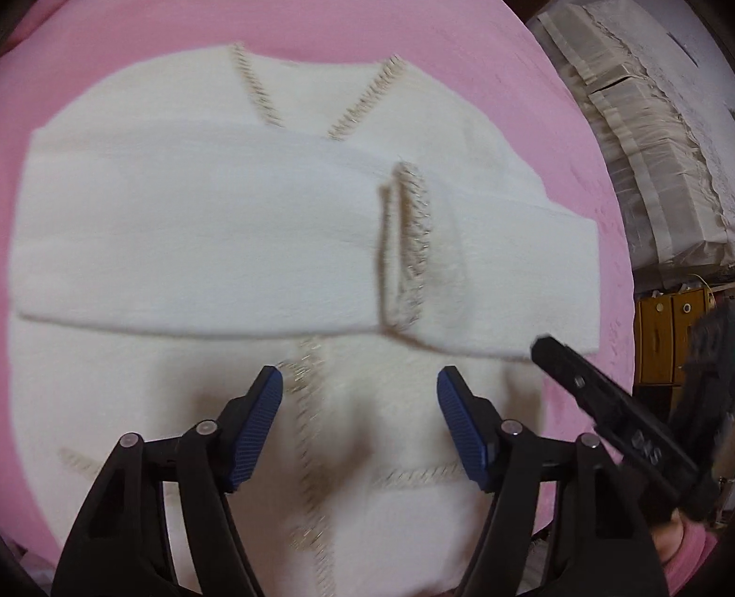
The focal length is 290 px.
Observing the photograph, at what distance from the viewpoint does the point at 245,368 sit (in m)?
0.16

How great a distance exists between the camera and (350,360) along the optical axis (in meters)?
0.19

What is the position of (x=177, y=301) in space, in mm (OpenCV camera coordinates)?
(-117, 2, 149)

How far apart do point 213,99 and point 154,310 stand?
175mm

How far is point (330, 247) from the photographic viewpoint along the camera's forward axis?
0.19 meters

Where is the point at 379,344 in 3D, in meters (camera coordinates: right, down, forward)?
(0.009, 0.031, 0.197)

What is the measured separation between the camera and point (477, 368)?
8.77 inches

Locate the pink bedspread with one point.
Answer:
(463, 66)

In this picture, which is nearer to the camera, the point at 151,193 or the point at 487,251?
the point at 151,193

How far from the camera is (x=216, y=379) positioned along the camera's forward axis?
15.6 cm

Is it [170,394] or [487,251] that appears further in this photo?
[487,251]

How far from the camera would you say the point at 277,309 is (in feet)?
0.56

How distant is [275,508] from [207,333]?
12.8 cm

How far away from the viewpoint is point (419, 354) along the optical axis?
20.6 cm

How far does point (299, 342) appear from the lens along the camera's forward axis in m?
0.18

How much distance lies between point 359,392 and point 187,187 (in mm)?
183

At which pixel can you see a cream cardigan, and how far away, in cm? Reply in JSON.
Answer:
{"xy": [190, 381], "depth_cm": 15.0}

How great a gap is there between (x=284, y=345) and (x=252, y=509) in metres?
0.12

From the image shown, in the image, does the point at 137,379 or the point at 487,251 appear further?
the point at 487,251
